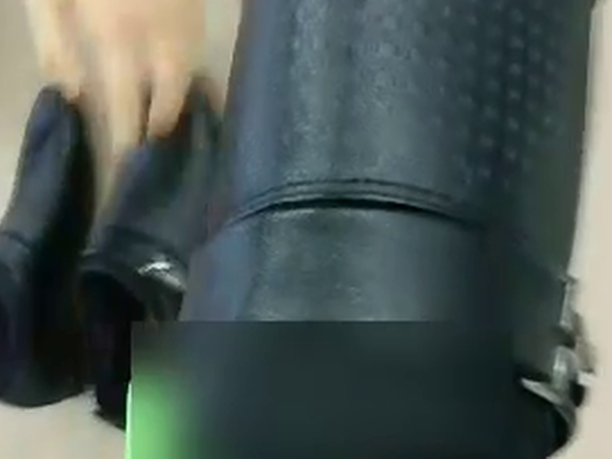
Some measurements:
How far off is the spot at pixel (25, 432) from whoever took this picture in centimeters? Round it. Reply in plain English. -> Estimated at 72 cm.
How far off is the spot at pixel (91, 200) from whoever took this picture in centimeters? Round it. Reply in plain English. -> Estimated at 67 cm.
How far off is the spot at pixel (118, 313) from whoever took this picture in centimeters? Round it. Reply in plain English. -> Estimated at 57 cm.
How far off is the spot at pixel (39, 78) from whoever took this picture in centimeters? Round it. Reply in plain English. -> Estimated at 71 cm.
How far off is the spot at pixel (118, 453) from whoever took this picture in centimeters? Round it. Reply in plain English. -> Estimated at 66 cm.
How far off is the spot at pixel (77, 200) from whoever took this picture in centimeters? Round it. Reply in plain English. -> Estimated at 65 cm.
